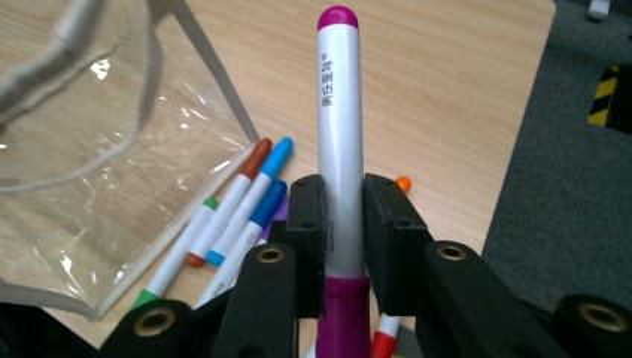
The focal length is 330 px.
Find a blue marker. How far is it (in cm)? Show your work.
Location: (277, 158)
Edge pixels: (210, 262), (290, 138)
Size in pixels = √((290 - 210)² + (262 - 138)²) = 148 px
Physical size ≈ 13.3 cm
Distance = focal length · physical size / size in pixels = 330 · 13.3 / 148 = 29.7 cm
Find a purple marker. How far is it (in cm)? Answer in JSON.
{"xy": [343, 340], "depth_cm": 9.4}
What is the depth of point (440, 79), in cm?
36.8
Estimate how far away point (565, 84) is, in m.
1.221
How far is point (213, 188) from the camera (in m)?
0.300
